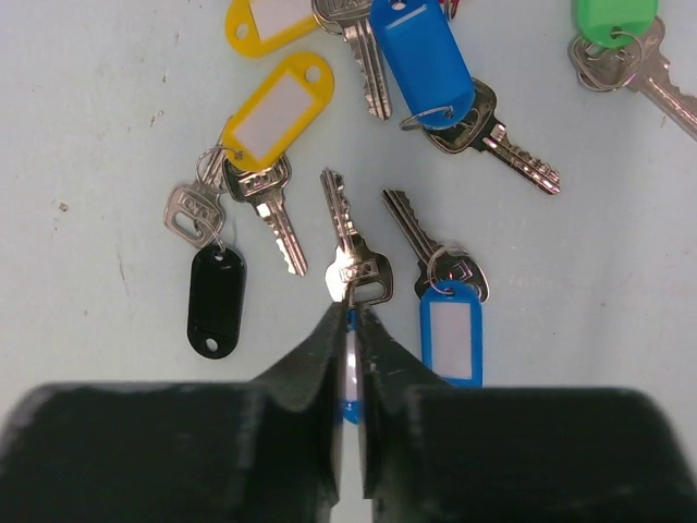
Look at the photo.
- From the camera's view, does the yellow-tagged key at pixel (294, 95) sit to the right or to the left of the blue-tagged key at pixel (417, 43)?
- left
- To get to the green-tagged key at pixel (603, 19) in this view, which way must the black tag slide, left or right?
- right
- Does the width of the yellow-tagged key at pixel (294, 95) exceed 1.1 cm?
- yes
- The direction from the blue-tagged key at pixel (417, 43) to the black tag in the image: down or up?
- down
